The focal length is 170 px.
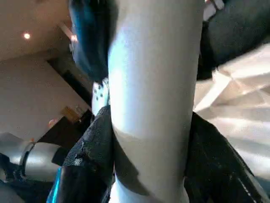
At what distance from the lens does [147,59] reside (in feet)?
0.207

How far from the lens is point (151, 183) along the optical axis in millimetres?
81

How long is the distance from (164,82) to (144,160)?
3.7cm

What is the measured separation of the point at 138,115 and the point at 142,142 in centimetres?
1.3

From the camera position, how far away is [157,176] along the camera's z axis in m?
0.080

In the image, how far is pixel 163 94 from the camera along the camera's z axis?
67 mm

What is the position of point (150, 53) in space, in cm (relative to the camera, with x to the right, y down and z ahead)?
(0.5, -1.8, 6.2)

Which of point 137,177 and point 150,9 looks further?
point 137,177

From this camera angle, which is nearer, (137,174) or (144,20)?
(144,20)

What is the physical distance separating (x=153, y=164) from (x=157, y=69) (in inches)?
1.71

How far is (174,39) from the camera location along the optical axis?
61 millimetres

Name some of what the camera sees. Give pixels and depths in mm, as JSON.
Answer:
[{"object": "leg", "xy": [151, 106], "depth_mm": 68}]

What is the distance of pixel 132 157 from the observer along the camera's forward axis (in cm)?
7.9

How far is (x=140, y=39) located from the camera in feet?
0.201

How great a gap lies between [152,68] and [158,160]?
0.042 meters

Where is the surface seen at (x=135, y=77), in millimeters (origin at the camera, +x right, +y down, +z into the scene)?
(0, -10, 66)

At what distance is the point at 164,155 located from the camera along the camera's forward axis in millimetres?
77
